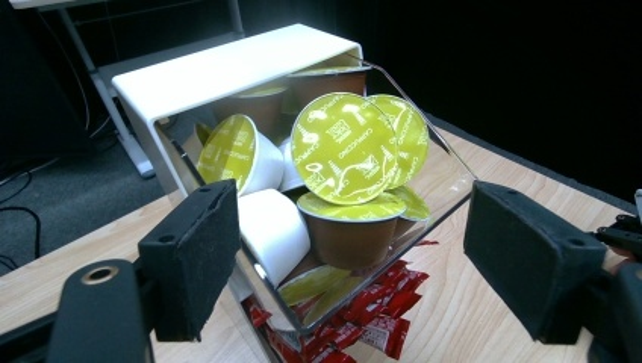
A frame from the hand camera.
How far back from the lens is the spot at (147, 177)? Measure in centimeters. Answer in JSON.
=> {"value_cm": 150}
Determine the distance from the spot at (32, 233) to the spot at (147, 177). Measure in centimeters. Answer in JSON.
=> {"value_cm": 46}
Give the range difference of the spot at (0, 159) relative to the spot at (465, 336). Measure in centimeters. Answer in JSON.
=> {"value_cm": 113}
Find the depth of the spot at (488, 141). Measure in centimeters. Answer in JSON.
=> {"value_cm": 159}
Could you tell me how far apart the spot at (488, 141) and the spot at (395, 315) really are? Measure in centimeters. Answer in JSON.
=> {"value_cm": 158}
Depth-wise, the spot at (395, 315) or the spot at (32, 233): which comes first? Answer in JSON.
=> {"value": "spot at (395, 315)"}
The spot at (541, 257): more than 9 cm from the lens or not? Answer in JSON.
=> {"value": false}
